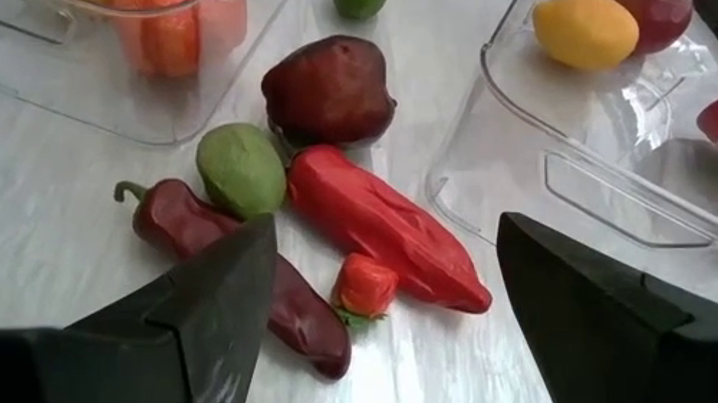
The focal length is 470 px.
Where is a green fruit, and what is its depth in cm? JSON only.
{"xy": [241, 168], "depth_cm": 23.0}
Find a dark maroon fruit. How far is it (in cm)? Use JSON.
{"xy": [328, 89], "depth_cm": 24.9}
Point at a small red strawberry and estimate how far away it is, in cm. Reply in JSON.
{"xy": [365, 286], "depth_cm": 22.4}
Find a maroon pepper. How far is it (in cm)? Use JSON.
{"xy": [302, 316], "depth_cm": 20.7}
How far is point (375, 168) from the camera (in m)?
0.294
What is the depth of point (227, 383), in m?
0.076
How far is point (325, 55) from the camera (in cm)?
25.4
